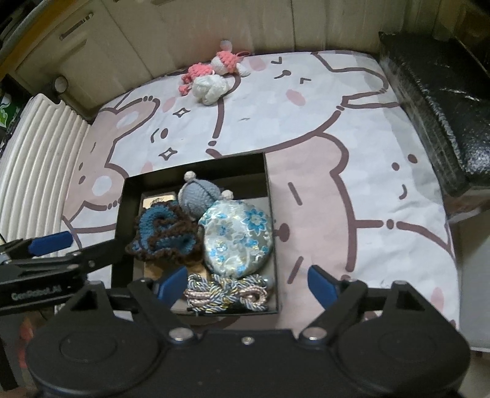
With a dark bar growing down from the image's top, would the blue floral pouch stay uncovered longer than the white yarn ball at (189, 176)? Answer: yes
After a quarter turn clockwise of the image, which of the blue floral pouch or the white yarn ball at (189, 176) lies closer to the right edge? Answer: the white yarn ball
